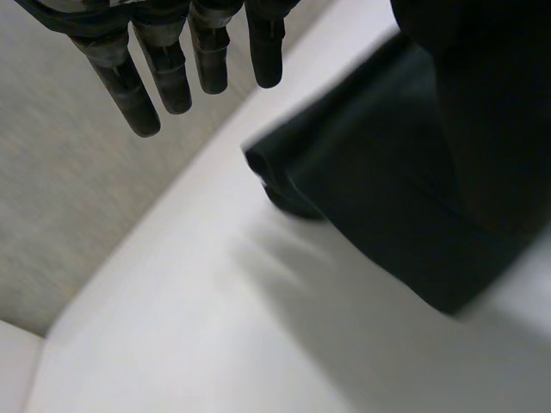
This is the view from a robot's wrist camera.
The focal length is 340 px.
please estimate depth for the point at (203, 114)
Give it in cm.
63 cm
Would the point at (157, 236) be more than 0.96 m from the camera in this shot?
no
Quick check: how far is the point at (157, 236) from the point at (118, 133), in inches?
8 in
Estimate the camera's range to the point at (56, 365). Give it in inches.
18 in
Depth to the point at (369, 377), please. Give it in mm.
158 mm
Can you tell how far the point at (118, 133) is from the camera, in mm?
572 mm
